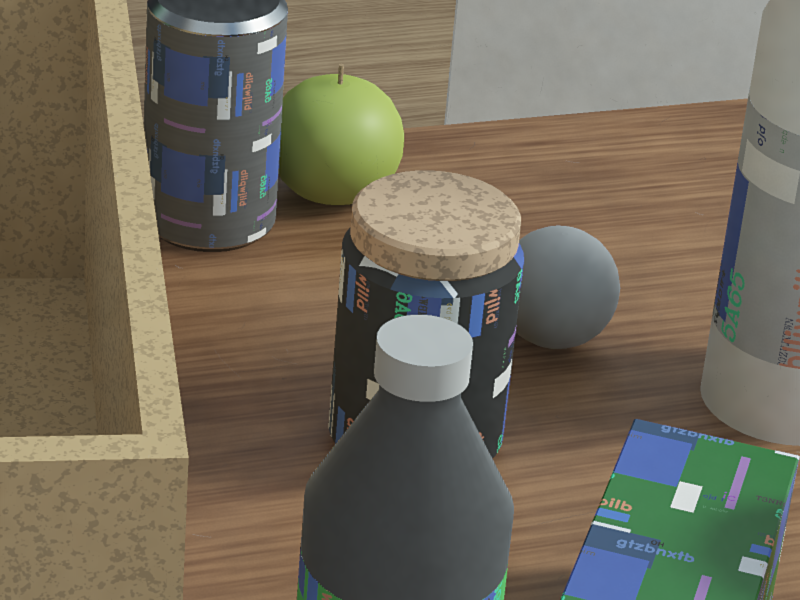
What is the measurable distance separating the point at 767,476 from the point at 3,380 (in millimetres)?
348

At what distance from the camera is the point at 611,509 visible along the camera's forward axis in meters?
0.939

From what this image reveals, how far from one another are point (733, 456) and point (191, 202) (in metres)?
0.342

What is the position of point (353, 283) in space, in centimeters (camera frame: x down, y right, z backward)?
(-0.7, -1.9, -103.6)

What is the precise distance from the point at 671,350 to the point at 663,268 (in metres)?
0.076

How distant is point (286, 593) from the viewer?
1001mm

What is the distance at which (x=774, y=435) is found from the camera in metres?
1.118

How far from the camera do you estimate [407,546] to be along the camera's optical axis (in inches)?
31.04

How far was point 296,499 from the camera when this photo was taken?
1.056 m

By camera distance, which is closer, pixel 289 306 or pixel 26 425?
pixel 26 425

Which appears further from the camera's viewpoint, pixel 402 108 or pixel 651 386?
pixel 402 108

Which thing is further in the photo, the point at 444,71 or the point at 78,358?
the point at 444,71

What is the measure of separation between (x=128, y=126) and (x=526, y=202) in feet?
1.209

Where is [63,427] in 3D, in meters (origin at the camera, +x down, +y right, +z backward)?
(0.055, -0.144, -1.082)

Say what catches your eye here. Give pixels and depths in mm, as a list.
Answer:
- bottle (409, 484): 787 mm
- jar (432, 271): 1015 mm

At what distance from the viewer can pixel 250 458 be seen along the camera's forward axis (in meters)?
1.078

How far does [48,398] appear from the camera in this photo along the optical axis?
1.100 metres

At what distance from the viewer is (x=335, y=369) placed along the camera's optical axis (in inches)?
42.12
